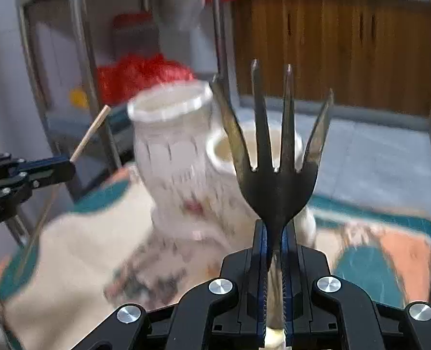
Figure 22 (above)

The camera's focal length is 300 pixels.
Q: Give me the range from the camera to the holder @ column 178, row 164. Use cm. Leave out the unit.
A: 25.6
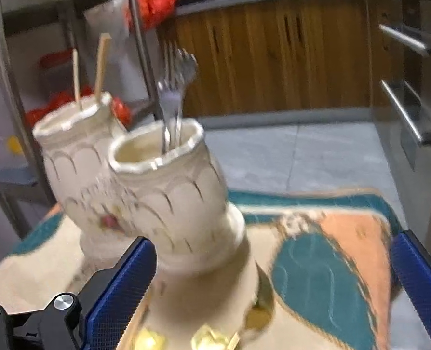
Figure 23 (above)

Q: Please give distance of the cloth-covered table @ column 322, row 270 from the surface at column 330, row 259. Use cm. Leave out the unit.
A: 1.4
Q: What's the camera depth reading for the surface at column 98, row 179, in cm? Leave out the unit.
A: 23.2
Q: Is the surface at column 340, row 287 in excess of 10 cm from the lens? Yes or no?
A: yes
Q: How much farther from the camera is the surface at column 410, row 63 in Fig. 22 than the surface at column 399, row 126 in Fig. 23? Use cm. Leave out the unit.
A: 33.2
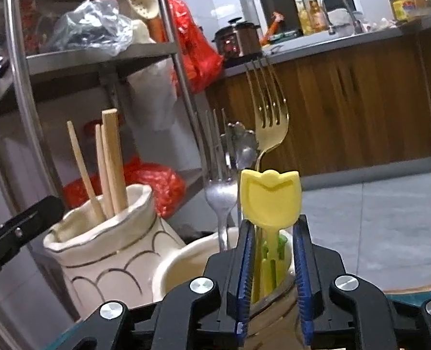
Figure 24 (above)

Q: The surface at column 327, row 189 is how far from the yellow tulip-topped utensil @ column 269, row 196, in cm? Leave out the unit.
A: 159.1
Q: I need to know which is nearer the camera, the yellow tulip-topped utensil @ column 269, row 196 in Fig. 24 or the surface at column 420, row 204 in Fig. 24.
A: yellow tulip-topped utensil @ column 269, row 196 in Fig. 24
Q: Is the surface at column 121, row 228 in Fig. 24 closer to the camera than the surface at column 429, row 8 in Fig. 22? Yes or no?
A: yes
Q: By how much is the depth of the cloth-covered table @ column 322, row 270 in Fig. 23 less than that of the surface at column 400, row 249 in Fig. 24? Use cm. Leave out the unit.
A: 69.0
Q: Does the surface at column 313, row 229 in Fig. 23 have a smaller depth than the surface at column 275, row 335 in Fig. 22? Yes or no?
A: no
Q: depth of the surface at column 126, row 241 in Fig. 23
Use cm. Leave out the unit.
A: 26.9
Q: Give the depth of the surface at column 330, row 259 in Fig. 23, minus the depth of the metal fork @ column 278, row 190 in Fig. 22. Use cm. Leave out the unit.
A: 12.5
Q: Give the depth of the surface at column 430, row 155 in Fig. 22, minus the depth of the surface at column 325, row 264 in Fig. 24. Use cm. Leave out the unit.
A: 110.1
